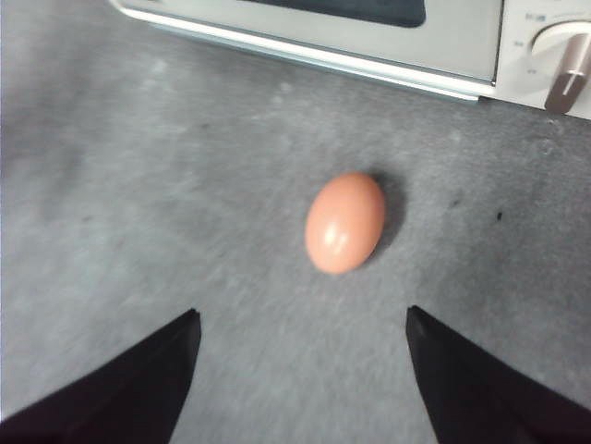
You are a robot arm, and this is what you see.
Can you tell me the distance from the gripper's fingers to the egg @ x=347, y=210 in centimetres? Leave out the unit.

11.2

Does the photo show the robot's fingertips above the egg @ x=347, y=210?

no

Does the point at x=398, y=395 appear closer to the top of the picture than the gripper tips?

no

